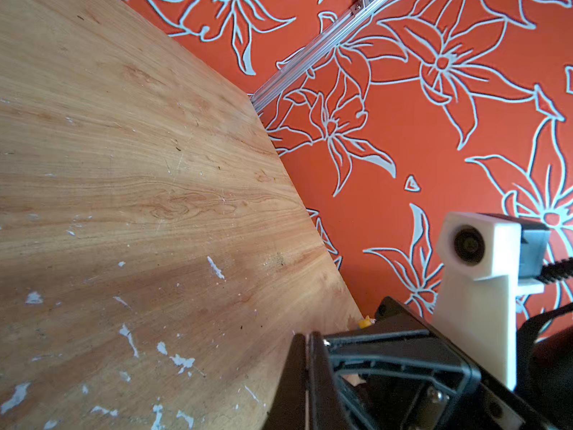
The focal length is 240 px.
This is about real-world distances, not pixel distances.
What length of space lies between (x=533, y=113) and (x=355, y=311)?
1.837 feet

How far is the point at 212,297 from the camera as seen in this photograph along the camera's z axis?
0.249 m

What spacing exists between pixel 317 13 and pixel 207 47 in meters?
0.282

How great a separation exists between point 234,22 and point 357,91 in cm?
33.5

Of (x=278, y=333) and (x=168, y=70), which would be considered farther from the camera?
(x=168, y=70)

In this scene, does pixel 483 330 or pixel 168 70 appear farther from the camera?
pixel 168 70

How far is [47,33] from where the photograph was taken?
0.241 meters

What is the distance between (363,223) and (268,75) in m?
0.479

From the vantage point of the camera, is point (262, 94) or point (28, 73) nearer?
point (28, 73)

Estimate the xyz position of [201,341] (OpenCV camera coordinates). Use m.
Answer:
(-0.072, 0.100, 0.218)

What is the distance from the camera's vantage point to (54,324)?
0.151m

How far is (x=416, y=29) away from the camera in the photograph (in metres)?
0.568

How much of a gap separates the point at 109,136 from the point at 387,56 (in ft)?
2.106

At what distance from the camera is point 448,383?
0.384 ft

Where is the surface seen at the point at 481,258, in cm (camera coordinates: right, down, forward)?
(10.5, 2.2, 12.3)

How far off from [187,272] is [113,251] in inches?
2.46

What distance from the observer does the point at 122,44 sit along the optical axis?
0.327 m

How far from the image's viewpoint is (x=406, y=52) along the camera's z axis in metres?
0.579

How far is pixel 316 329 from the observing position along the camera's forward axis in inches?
14.90

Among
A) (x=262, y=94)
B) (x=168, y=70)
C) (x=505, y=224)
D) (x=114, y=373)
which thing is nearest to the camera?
(x=505, y=224)

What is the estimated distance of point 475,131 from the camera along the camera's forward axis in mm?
523

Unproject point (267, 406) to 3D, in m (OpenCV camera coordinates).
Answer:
(-0.017, 0.169, 0.238)

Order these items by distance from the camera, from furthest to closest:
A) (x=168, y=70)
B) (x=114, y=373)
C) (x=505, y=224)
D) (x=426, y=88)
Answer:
1. (x=426, y=88)
2. (x=168, y=70)
3. (x=114, y=373)
4. (x=505, y=224)
